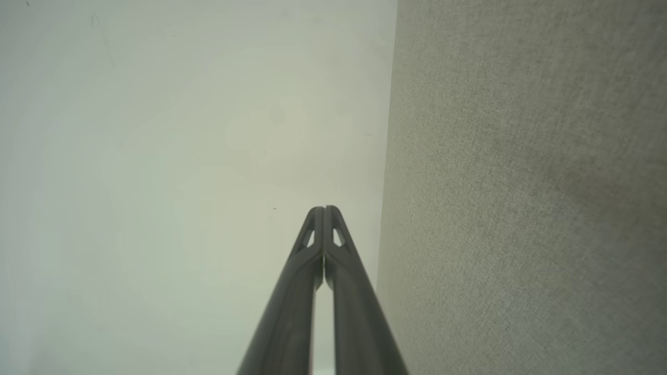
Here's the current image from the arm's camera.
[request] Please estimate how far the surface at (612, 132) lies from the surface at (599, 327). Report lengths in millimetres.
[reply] 90 millimetres.
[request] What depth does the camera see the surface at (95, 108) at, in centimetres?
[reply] 42.5 centimetres.
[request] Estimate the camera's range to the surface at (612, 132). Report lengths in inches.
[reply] 4.0 inches.
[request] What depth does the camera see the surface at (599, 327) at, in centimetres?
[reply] 11.3 centimetres.
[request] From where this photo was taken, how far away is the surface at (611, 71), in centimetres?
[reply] 9.9 centimetres.
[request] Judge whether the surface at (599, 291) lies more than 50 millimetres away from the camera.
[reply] Yes.
